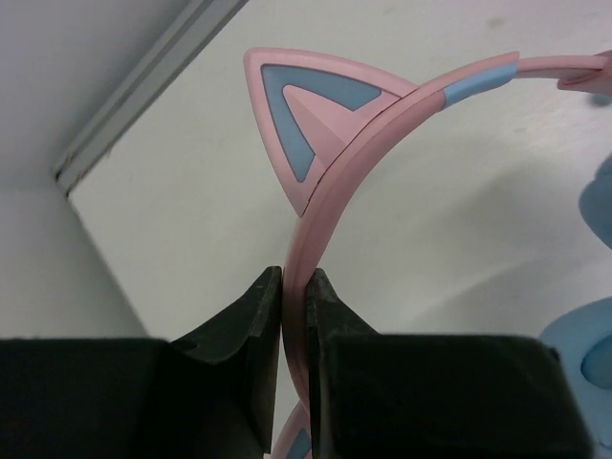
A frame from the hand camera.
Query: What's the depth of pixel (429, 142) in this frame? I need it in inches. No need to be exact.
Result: 12 in
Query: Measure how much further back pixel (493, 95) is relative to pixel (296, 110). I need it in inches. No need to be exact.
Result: 6 in
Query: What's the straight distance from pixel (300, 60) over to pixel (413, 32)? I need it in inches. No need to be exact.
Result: 9 in
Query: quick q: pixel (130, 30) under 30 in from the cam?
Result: Yes
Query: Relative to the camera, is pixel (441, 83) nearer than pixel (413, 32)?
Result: Yes
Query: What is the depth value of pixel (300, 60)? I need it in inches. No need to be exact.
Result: 5 in
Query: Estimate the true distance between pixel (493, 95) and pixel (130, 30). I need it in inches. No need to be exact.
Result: 14 in
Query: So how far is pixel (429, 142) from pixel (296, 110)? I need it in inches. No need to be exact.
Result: 8 in
